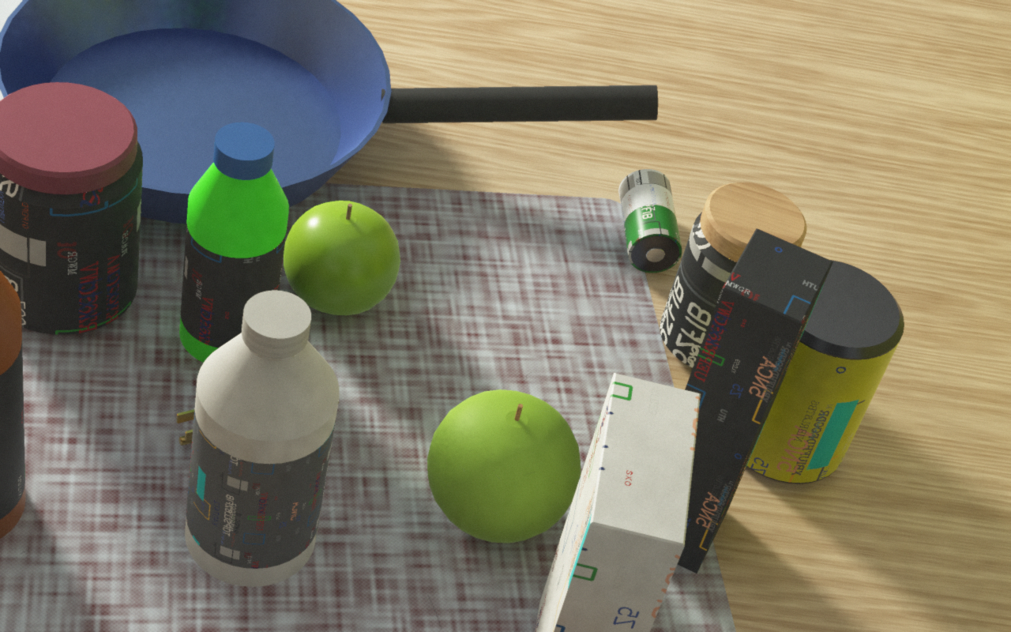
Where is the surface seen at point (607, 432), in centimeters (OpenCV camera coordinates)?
(4.3, 4.9, 74.2)

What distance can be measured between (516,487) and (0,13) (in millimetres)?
1941

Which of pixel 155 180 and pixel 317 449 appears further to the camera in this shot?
pixel 155 180

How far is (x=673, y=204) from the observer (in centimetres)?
109.1

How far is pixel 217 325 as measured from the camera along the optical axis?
939 mm

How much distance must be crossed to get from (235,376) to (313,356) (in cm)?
3.7

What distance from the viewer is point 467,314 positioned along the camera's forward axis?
102.6cm

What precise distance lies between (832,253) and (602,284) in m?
0.164

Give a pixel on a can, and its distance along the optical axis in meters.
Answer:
(829, 378), 0.912 meters

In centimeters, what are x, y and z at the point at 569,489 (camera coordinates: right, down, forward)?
(3.2, 8.7, 88.1)

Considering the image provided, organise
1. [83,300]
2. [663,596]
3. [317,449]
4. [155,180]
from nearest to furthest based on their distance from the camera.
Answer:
[663,596] → [317,449] → [83,300] → [155,180]

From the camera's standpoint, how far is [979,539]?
97.2 cm

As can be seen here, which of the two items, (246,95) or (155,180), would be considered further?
(246,95)

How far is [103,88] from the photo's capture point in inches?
43.53

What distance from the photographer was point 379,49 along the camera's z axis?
3.665 feet

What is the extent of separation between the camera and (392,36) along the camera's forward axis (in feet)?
3.955

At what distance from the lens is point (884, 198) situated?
1175 mm

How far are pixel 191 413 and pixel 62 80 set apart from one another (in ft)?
1.006
